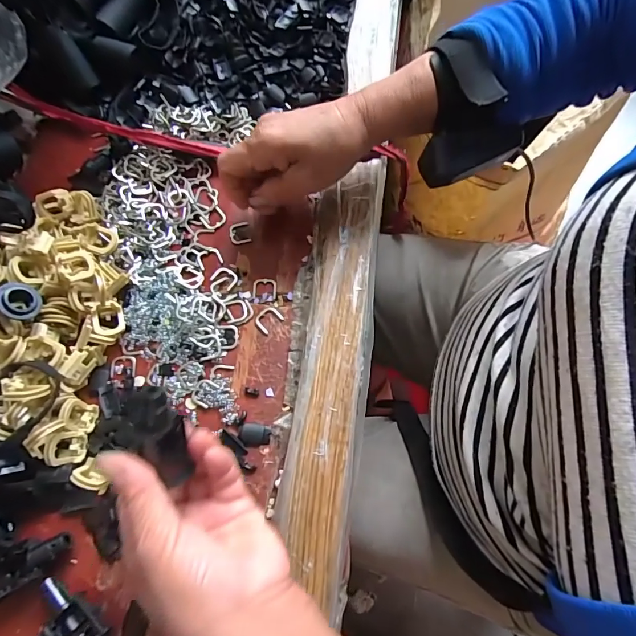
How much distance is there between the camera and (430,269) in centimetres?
44.3

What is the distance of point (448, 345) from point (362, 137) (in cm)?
18.4

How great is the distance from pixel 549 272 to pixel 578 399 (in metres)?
0.062

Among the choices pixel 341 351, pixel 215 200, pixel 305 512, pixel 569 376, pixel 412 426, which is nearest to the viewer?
pixel 569 376

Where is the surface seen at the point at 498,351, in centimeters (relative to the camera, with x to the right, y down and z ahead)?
(12.0, 2.2, 27.9)

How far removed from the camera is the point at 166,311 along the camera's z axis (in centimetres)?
32.3

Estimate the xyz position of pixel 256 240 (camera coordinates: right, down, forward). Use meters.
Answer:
(-0.051, -0.064, 0.348)

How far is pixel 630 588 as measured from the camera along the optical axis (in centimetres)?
13.3

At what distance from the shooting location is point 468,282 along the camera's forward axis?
0.430 m

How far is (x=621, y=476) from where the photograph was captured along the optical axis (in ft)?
0.459

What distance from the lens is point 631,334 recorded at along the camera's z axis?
147 millimetres

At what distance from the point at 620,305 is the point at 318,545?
0.215 meters

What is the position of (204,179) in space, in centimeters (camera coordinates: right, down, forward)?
(-9.9, -12.0, 36.6)

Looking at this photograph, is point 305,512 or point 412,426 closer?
point 305,512

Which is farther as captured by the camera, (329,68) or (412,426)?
(412,426)

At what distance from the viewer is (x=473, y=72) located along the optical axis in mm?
262

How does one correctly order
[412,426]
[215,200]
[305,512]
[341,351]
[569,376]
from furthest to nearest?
[412,426] → [215,200] → [341,351] → [305,512] → [569,376]

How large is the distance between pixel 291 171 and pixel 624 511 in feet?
0.845

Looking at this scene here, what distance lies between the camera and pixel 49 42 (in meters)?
0.356

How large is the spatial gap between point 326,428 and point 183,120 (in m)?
0.293

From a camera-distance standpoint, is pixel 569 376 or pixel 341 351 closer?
pixel 569 376

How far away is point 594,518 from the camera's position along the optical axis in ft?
0.488

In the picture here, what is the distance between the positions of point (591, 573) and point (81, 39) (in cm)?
51.2
